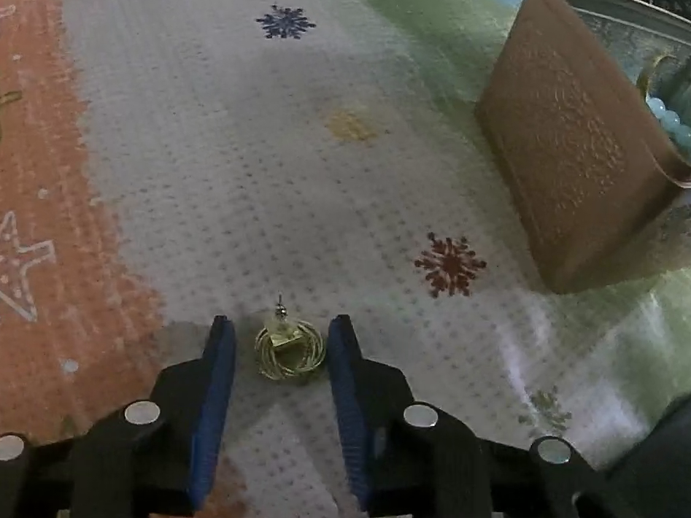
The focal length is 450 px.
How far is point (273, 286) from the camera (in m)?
0.126
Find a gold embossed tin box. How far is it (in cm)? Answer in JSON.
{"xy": [610, 204], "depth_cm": 10.3}
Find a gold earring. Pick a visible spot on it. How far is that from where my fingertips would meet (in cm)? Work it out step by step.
Where the fingertips would meet: at (279, 340), depth ≈ 13.1 cm
Gold earring: at (290, 349), depth ≈ 11.7 cm
Forward = object depth - fingertip depth = 11.7 - 13.1 = -1.4 cm
Right of the fingertips ≈ 0.3 cm
Down from the fingertips ≈ -0.1 cm
Distance = sqrt(forward^2 + right^2 + down^2) = sqrt((-1.4)^2 + 0.3^2 + (-0.1)^2) = 1.4 cm
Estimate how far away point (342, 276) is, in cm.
13.0
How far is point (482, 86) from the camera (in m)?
0.178
